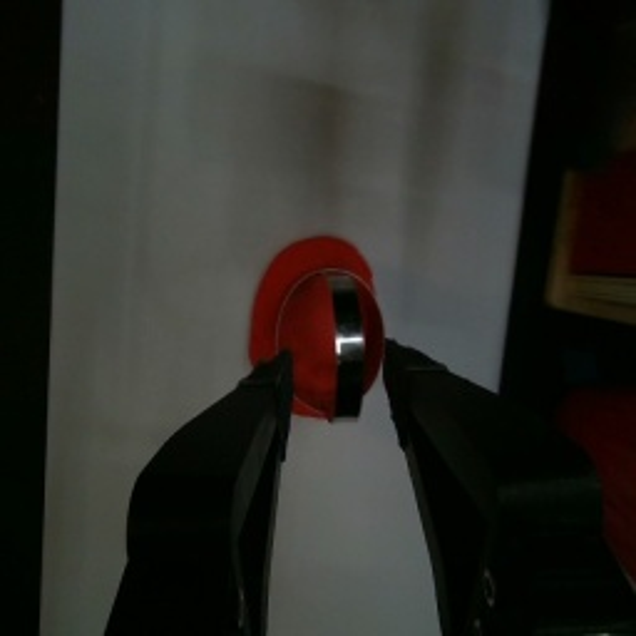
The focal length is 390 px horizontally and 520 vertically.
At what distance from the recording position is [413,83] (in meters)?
0.24

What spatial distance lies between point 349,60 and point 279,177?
0.07m

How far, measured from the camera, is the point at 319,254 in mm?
233

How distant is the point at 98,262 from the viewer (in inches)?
8.58

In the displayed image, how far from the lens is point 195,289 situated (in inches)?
8.97

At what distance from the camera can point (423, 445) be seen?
11.8cm

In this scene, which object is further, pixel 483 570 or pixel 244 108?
pixel 244 108

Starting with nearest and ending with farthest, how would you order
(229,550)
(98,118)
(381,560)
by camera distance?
(229,550) → (98,118) → (381,560)

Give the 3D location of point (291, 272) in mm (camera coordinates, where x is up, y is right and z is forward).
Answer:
(21, -15, 232)

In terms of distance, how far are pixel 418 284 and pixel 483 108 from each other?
0.09 metres

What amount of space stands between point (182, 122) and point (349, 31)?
105 mm

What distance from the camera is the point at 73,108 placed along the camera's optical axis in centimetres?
20.8

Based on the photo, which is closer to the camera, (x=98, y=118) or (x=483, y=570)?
(x=483, y=570)

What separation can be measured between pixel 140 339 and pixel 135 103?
0.325 feet

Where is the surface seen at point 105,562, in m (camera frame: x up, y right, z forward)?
(-0.112, -0.130, 0.235)

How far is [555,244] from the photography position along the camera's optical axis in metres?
0.26

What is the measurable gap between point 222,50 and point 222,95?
0.72 inches

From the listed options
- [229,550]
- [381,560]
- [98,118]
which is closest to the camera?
[229,550]

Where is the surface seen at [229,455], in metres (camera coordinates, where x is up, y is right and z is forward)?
(-0.021, -0.018, 0.080)

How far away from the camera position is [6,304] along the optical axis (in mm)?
212

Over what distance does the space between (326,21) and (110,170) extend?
0.14 meters

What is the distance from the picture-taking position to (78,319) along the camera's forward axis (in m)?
0.22

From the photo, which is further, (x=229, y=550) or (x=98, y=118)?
(x=98, y=118)
